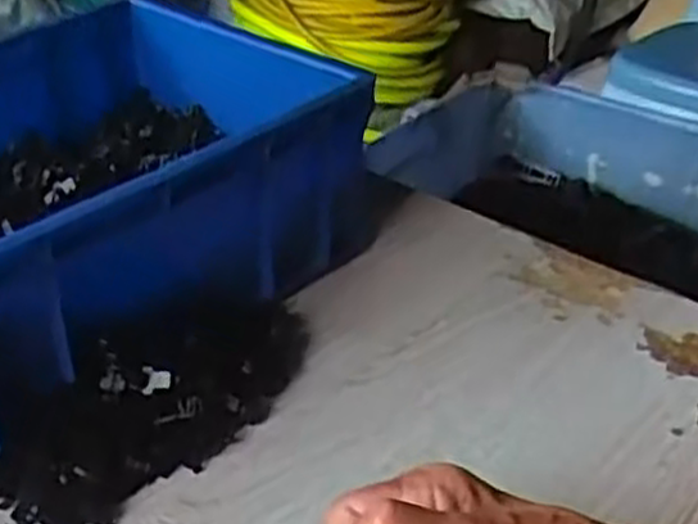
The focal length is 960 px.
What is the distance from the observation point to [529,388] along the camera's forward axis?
21.68 inches

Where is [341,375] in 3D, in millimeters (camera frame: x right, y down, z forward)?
(-4, 65, 557)

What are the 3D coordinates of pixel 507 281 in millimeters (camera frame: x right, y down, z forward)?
(101, 13, 628)

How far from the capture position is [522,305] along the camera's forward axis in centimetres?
60.5

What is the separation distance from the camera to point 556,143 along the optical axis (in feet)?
3.331

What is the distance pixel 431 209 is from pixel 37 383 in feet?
1.032

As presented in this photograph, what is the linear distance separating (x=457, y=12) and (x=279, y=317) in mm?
1733

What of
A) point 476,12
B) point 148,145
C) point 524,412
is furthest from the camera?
point 476,12

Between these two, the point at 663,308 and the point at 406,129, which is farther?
the point at 406,129

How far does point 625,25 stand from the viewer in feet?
8.168

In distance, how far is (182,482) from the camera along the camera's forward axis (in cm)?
48.9

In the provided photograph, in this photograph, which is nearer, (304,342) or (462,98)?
(304,342)

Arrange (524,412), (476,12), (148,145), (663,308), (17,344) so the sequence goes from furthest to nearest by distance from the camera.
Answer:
(476,12) → (148,145) → (663,308) → (524,412) → (17,344)

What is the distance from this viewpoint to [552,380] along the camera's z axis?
0.556m

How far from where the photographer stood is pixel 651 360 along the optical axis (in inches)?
22.33

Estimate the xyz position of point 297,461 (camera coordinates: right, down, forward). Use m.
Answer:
(-0.027, 0.103, 0.499)

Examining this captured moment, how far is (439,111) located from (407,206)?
1.088ft

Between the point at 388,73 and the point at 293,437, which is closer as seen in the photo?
the point at 293,437

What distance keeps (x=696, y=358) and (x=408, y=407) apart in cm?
16.7

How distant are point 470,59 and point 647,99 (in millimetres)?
807

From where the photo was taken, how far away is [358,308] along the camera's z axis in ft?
1.986

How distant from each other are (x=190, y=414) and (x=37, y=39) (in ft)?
1.038

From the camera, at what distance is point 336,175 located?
0.613 m
